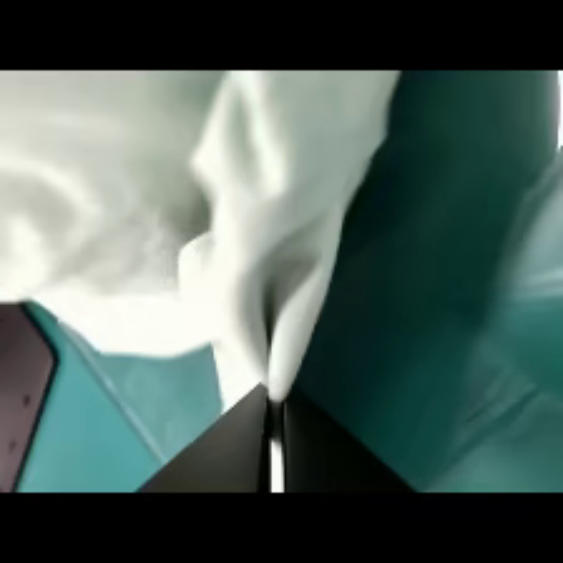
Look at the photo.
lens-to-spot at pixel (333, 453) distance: 12 cm.
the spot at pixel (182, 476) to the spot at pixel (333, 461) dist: 3 cm.
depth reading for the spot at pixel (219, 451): 12 cm.
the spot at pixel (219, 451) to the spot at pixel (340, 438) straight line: 3 cm.
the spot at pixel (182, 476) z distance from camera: 11 cm.
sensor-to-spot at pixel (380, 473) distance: 11 cm.
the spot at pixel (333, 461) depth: 12 cm.
